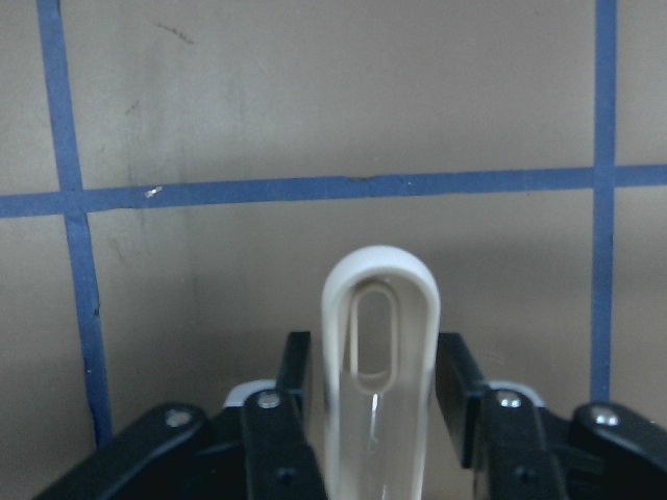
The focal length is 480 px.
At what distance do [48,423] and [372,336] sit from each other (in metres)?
0.152

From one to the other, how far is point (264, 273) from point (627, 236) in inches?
6.58

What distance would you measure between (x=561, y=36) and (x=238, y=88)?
0.468ft

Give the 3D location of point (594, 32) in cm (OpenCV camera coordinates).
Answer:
(11.3, -9.5, 21.1)

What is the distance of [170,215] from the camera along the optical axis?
0.693 feet

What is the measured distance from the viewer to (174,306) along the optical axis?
0.706 ft

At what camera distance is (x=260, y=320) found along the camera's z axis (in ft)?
0.713

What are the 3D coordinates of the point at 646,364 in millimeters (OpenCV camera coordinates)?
(146, 55, 227)

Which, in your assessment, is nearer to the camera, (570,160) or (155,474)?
(155,474)

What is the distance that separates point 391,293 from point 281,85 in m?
0.107

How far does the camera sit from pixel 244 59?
206 millimetres

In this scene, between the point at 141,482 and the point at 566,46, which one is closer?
the point at 141,482

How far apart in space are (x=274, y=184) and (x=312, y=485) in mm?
150

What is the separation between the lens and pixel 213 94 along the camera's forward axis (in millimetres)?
207

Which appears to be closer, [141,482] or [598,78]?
[141,482]

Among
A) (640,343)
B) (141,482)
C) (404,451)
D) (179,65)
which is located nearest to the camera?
(141,482)

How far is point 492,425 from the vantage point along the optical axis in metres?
0.095

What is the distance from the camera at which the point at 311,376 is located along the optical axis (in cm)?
13.5

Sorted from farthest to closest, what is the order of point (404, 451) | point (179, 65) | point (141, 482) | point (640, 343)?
point (640, 343) → point (179, 65) → point (404, 451) → point (141, 482)

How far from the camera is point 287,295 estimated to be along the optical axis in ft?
0.712

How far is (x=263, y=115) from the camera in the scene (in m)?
0.208

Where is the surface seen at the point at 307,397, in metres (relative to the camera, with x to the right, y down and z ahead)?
(-0.008, 0.038, 0.124)

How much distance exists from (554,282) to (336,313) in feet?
0.436
